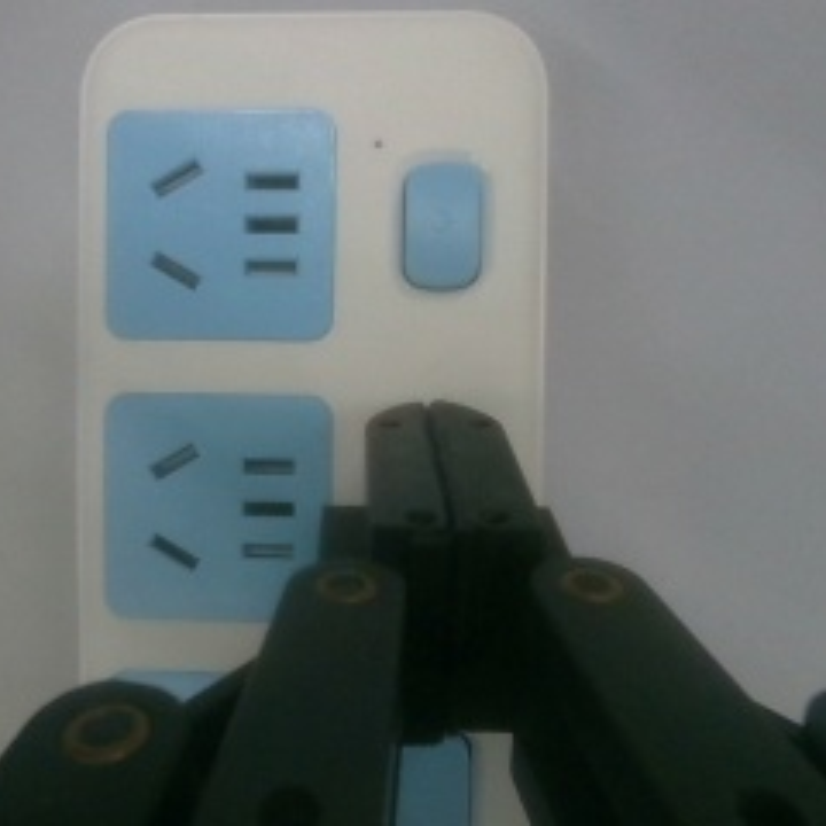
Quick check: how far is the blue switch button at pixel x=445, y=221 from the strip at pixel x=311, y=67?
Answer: 30 millimetres
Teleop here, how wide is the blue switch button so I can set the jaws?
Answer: 11 millimetres
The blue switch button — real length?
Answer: 19 millimetres
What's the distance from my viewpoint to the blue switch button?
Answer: 108 millimetres
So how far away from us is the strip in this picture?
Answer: 110 millimetres
